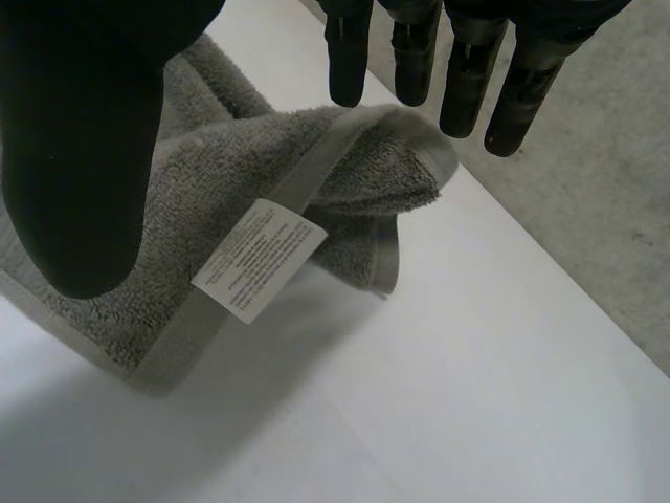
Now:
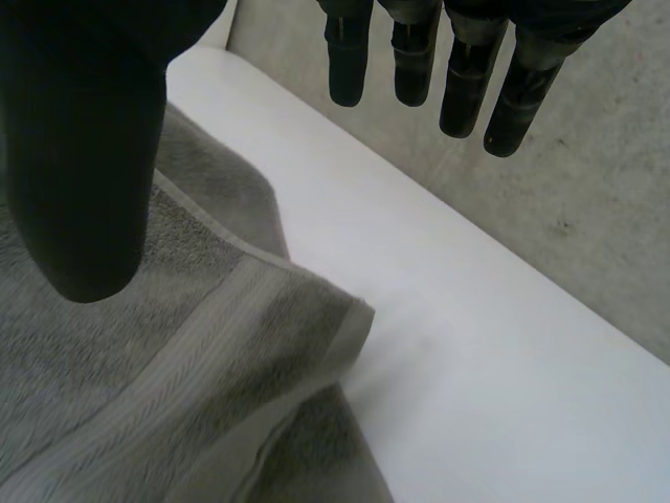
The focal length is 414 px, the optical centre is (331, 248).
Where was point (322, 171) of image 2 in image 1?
[303, 59]
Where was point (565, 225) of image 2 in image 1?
[520, 151]
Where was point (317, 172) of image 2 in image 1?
[298, 59]
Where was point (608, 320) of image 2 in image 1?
[538, 241]
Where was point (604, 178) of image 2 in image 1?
[563, 110]
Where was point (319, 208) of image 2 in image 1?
[299, 92]
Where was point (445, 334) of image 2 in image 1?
[405, 223]
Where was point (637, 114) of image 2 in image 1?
[605, 51]
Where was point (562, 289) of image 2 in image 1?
[506, 210]
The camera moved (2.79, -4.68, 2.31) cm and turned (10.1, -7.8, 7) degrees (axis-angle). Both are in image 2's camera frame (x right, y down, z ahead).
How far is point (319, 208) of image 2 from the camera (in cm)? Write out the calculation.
Same point in image 1: (299, 92)
Lens distortion: small
With the camera's turn undone = (299, 92) rotated by (-10.1, 7.8, -7) degrees = (342, 173)
Parallax in y = 173 - 208 = -35 px
Pixels from centre = 173 - 248 = -75 px
Depth = (focal length * move down - pixels from centre * move ahead) / parallax = (414 * (-4.68) - (-75) * 2.31) / (-35) = (-1937.52 - (-173.25)) / (-35) = -1764.27 / (-35) = 50.4 cm
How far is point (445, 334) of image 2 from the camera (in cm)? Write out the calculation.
Same point in image 1: (405, 223)
Lens distortion: small
With the camera's turn undone = (405, 223) rotated by (-10.1, 7.8, -7) degrees = (466, 284)
Parallax in y = 284 - 334 = -50 px
Pixels from centre = 284 - 248 = 36 px
Depth = (focal length * move down - pixels from centre * move ahead) / parallax = (414 * (-4.68) - 36 * 2.31) / (-50) = (-1937.52 - 83.16) / (-50) = -2020.68 / (-50) = 40.4 cm
